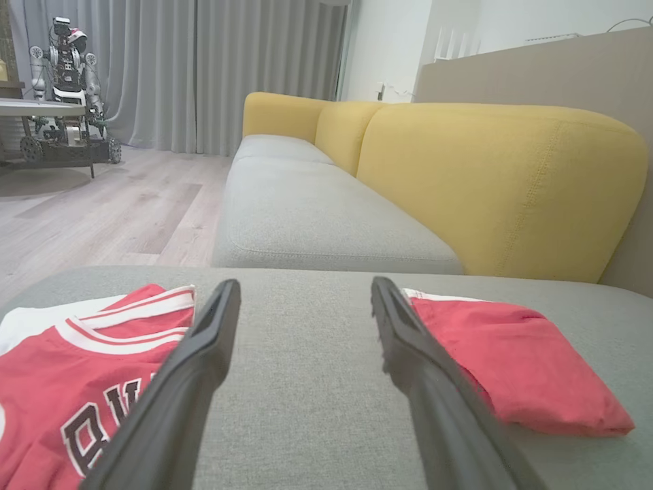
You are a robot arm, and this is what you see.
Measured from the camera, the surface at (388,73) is 208 centimeters away.
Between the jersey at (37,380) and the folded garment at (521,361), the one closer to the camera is the jersey.
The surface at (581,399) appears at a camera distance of 26 centimeters.
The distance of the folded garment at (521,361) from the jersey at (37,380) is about 38 centimeters.
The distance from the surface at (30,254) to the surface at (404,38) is 210 centimeters.
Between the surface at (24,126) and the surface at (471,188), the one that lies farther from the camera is the surface at (24,126).
